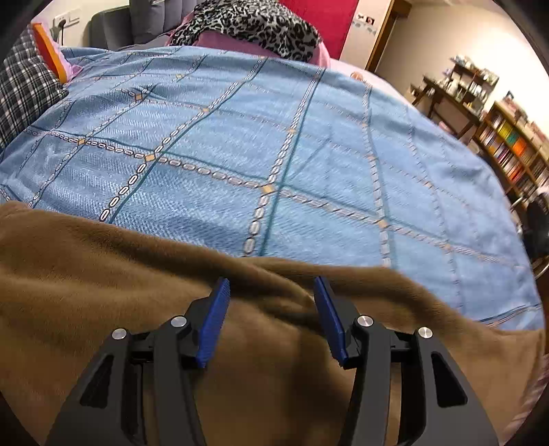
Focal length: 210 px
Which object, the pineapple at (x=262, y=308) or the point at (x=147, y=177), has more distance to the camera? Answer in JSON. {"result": null}
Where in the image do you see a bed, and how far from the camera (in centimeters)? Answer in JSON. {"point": [275, 154], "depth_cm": 23.8}
